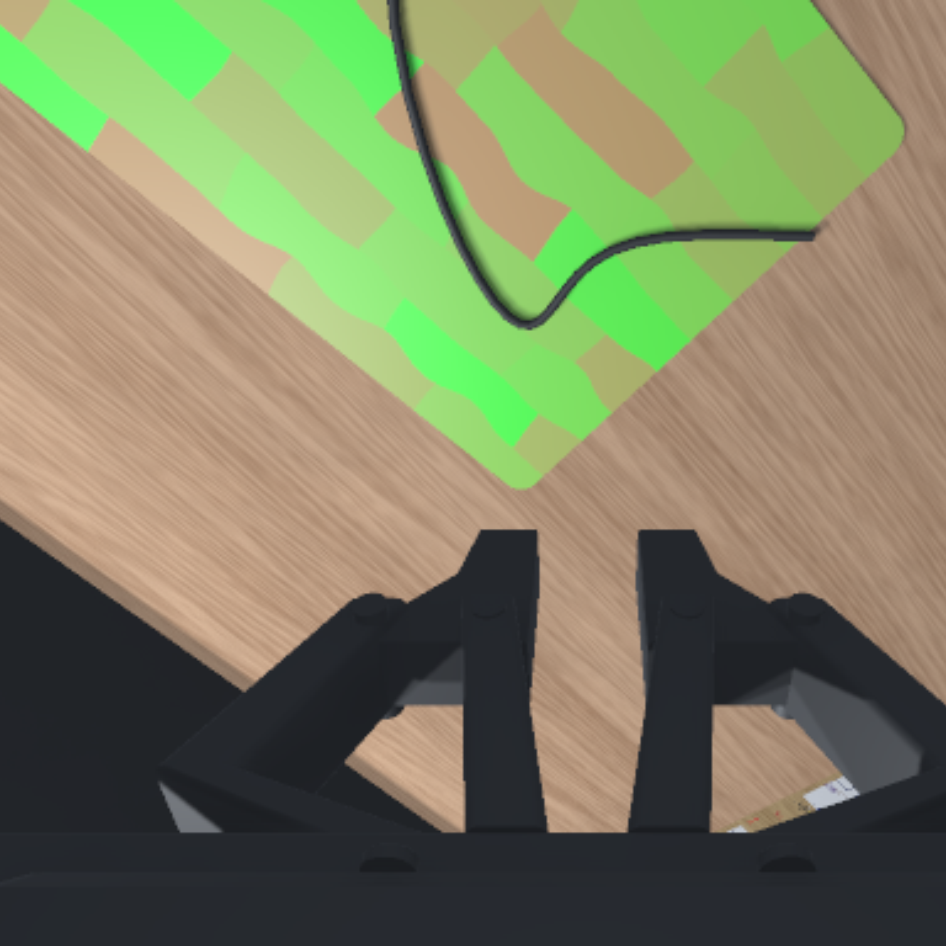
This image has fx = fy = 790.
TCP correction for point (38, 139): 25.3 centimeters to the left, 2.0 centimeters up
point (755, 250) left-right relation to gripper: right
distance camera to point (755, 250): 38.4 centimeters
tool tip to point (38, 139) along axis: 29.2 centimeters
